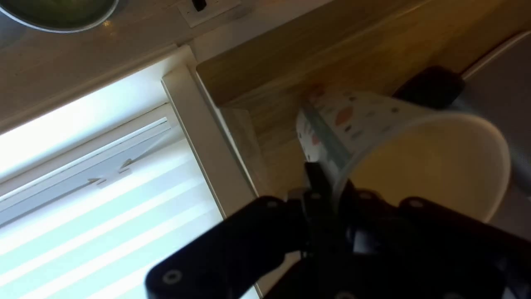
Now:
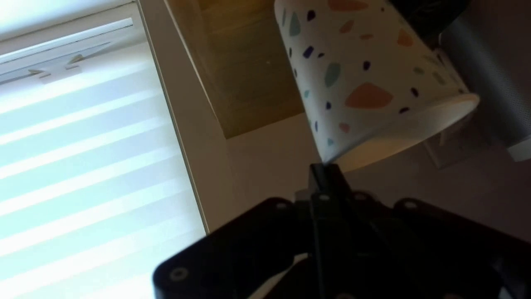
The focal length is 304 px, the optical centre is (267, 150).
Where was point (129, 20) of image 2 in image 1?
[164, 118]
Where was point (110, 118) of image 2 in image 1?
[163, 210]
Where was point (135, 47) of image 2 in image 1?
[176, 144]
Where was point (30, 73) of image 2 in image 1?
[88, 181]
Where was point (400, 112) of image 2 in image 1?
moved
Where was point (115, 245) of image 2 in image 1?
out of view
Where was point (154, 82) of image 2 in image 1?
[196, 170]
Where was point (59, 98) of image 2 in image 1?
[116, 199]
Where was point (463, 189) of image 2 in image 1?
hidden
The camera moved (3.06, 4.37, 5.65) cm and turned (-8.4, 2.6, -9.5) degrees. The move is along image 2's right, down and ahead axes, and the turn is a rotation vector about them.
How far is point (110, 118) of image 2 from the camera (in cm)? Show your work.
In image 1: (163, 210)
Lens distortion: small
Without the rotation = (163, 210) rotated by (8.4, -2.6, 9.5) degrees = (144, 146)
Parallax in x = 144 - 110 = 34 px
Pixels from centre = 144 - 267 = -123 px
Depth = (focal length · move right - pixels from centre · move ahead) / parallax = (304 · 3.06 - (-123) · 5.65) / 34 = (930.24 - (-694.95)) / 34 = 1625.19 / 34 = 47.8 cm
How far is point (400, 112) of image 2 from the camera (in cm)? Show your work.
In image 1: it moved, so can't triangulate
Depth by eye ≈ 13.1 cm
